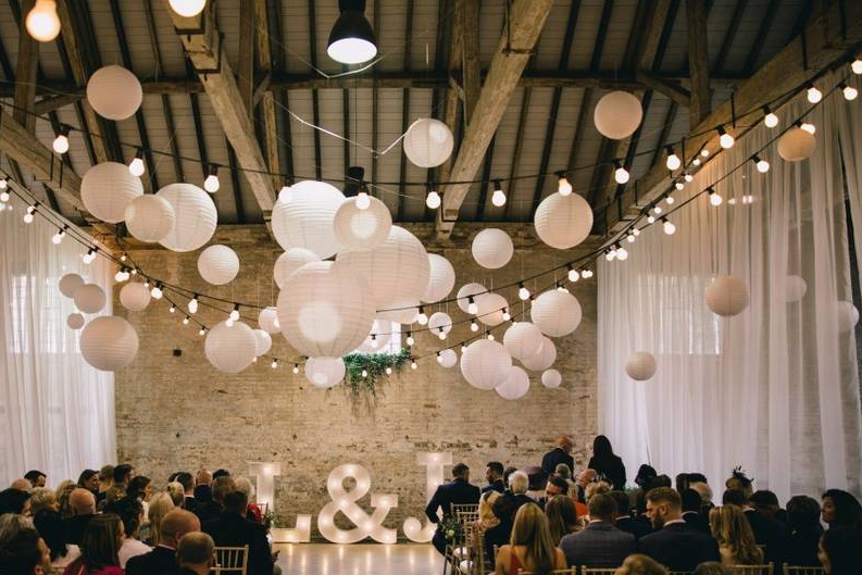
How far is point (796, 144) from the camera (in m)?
5.562
